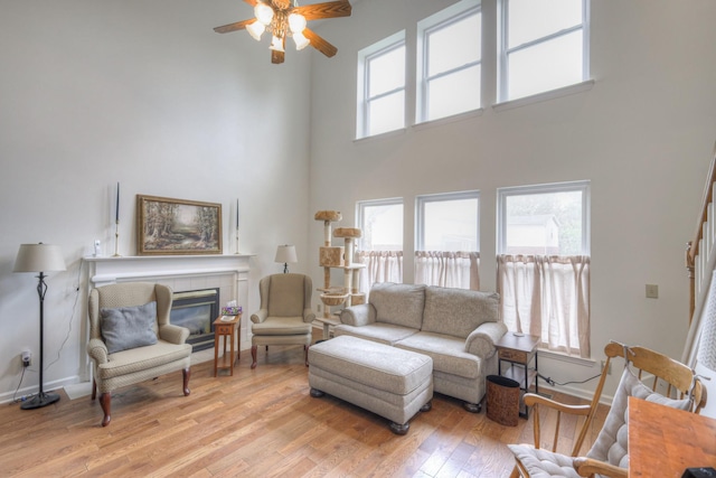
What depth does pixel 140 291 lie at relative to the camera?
10.2 ft

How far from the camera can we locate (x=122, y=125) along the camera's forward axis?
3285mm

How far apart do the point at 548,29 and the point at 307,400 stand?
440cm

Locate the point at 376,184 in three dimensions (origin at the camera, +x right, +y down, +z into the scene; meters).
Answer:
(0.26, -0.77, 4.40)

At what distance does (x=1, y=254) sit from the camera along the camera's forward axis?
105 inches

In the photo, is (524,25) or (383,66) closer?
(524,25)

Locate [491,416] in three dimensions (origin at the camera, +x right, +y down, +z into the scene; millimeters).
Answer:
(1081, 1439, 2525)

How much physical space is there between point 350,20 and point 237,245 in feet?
12.3

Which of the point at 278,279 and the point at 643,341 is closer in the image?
the point at 643,341

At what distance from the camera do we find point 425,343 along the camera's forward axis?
3059 millimetres

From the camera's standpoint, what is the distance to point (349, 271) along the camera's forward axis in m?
4.18

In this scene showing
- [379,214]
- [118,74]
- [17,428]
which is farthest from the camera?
[379,214]

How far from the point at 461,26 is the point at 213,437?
493 centimetres

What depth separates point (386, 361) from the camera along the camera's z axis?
2543 millimetres

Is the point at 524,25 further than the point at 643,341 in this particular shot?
Yes

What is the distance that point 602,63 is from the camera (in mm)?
2820

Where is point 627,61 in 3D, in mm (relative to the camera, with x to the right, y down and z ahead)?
(2333, -1542, 2707)

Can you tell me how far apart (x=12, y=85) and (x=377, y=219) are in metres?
3.93

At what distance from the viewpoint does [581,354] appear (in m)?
2.92

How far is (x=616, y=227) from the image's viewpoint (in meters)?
2.75

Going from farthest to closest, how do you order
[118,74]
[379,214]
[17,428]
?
[379,214], [118,74], [17,428]

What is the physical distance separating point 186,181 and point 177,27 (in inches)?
70.4

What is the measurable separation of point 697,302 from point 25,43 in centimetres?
561
